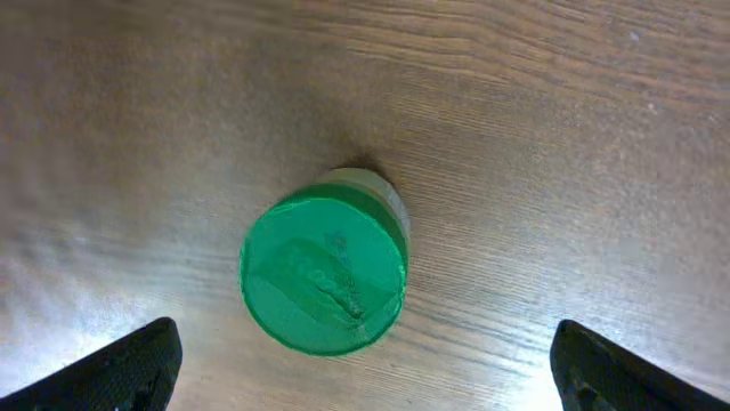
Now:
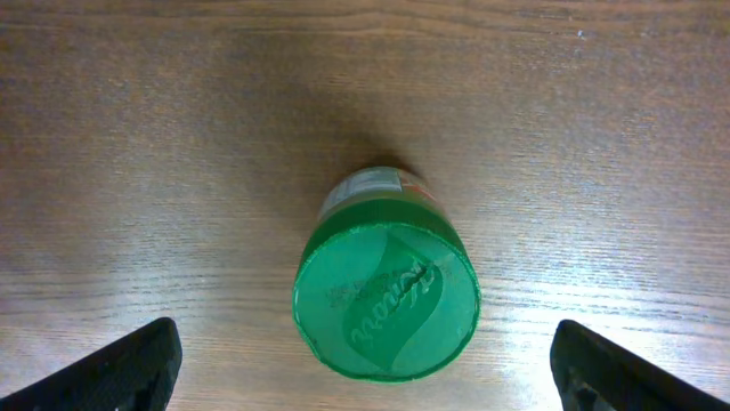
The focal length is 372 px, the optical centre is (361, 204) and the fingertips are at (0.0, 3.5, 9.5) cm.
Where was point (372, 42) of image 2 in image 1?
[459, 81]
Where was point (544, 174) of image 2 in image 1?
[595, 229]
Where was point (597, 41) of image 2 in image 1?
[665, 116]
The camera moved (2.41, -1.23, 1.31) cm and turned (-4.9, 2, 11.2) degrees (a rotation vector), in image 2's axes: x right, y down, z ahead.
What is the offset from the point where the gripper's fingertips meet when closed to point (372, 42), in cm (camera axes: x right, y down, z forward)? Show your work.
In image 1: (459, 81)
Lens distortion: small
Without the rotation = (459, 81) rotated by (4.9, -2, -11.2) degrees = (419, 30)
Disparity in x = 419 − 372 = 47 px
Pixels from centre = 419 − 361 = 58 px
Depth = (focal length × move right − pixels from centre × move ahead) ÷ disparity = (372 × 2.41 − 58 × 1.31) ÷ 47 = (896.52 − 75.98) ÷ 47 = 820.54 ÷ 47 = 17.5 cm
Right of the camera = (x − centre x) × depth ÷ focal length = (372 − 361) × 17.5 ÷ 372 = 0.5 cm
Down from the camera = (y − centre y) × depth ÷ focal length = (42 − 204) × 17.5 ÷ 372 = -7.6 cm
Offset = (right, down, depth) − fingertips = (0.5, -7.6, 17.5) − (0.0, 3.5, 9.5) = (0.5, -11.1, 8.0) cm
Between the fingers? no
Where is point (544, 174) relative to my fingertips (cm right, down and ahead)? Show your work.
In image 1: (595, 229)
Lens distortion: small
Without the rotation = (595, 229) rotated by (4.9, -2, -11.2) degrees = (575, 153)
Disparity in x = 575 − 544 = 31 px
Pixels from centre = 575 − 361 = 214 px
Depth = (focal length × move right − pixels from centre × move ahead) ÷ disparity = (372 × 2.41 − 214 × 1.31) ÷ 31 = (896.52 − 280.34) ÷ 31 = 616.18 ÷ 31 = 19.9 cm
Right of the camera = (x − centre x) × depth ÷ focal length = (544 − 361) × 19.9 ÷ 372 = 9.8 cm
Down from the camera = (y − centre y) × depth ÷ focal length = (174 − 204) × 19.9 ÷ 372 = -1.6 cm
Offset = (right, down, depth) − fingertips = (9.8, -1.6, 19.9) − (0.0, 3.5, 9.5) = (9.8, -5.1, 10.4) cm
Between the fingers? no
